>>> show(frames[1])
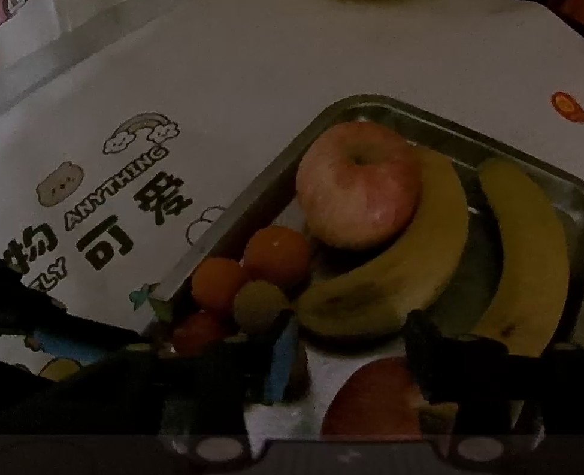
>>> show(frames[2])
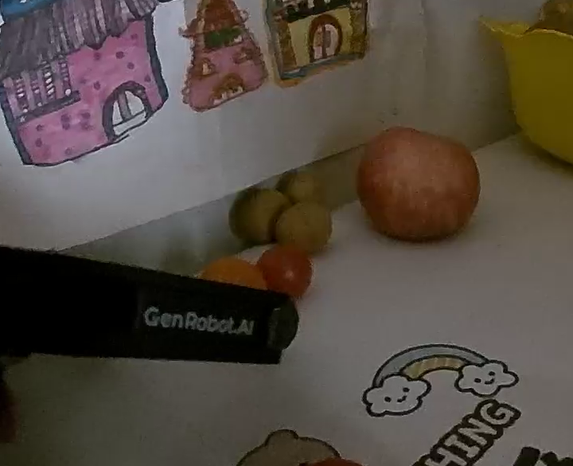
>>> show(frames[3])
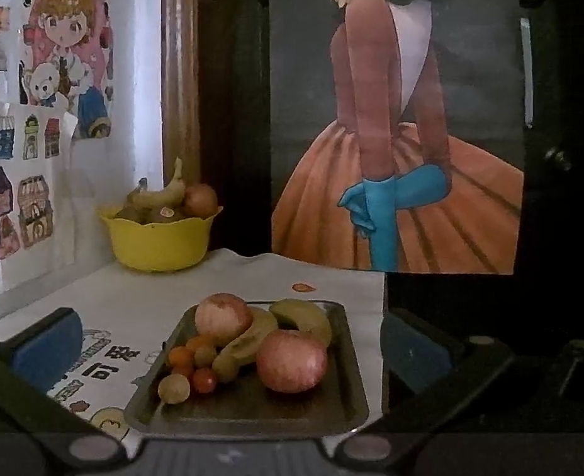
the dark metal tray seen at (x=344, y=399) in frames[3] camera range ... 40.6 cm
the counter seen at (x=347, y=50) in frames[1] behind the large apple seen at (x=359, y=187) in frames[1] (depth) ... 14.3 cm
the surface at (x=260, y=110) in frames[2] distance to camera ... 30.2 cm
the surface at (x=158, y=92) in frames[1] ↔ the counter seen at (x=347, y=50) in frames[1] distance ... 15.9 cm
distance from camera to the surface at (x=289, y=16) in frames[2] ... 30.0 cm
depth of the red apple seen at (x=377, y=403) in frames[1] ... 14.4 cm
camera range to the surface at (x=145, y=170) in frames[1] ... 28.3 cm
